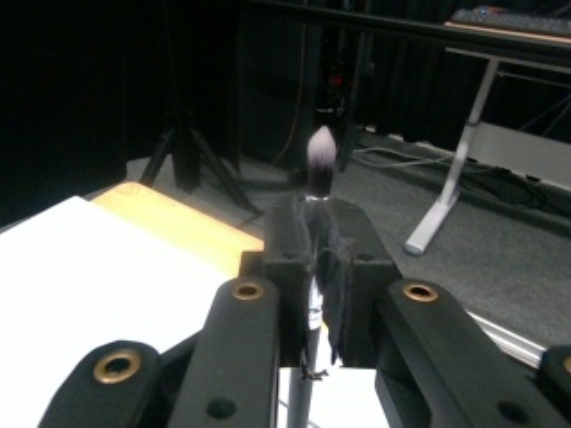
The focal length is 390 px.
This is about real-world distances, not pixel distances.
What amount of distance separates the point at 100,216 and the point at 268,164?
1245 millimetres

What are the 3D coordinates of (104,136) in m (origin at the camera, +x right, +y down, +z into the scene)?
(-0.631, -0.271, 1.325)

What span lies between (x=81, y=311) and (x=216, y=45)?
114.6cm

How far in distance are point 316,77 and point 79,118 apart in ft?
2.696

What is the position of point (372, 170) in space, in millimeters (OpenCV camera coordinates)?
(423, -215, 1921)

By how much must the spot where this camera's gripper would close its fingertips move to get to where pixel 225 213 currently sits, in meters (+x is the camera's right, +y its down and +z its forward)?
(-0.253, -0.010, 1.491)

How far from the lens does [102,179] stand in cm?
138.0

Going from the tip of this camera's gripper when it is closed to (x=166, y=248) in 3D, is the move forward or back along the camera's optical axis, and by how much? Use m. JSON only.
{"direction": "forward", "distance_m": 0.380}

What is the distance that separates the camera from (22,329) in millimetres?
385

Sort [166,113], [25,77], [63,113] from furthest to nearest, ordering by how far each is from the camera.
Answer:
[166,113], [63,113], [25,77]

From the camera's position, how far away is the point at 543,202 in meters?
1.771

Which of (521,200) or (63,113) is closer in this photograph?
(63,113)

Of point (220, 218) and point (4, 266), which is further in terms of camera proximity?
point (220, 218)

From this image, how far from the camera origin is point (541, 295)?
1.328 m

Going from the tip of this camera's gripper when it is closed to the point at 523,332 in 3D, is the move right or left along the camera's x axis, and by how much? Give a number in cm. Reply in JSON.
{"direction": "right", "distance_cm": 72.2}

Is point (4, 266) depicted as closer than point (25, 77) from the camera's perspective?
Yes

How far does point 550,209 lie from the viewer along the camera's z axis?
1721mm

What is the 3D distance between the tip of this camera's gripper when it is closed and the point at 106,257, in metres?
0.429

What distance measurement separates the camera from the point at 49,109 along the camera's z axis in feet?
3.648

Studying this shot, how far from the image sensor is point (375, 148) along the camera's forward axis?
208.9 cm

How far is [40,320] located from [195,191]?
1.340 meters

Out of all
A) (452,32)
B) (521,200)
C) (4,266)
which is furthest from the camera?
(521,200)

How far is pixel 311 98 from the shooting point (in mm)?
1463

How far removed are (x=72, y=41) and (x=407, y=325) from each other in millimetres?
1342

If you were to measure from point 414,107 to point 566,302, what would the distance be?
3.835ft

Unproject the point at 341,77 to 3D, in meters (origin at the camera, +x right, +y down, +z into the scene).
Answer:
(0.271, -0.662, 1.887)

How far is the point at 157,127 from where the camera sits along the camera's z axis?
1.554 m
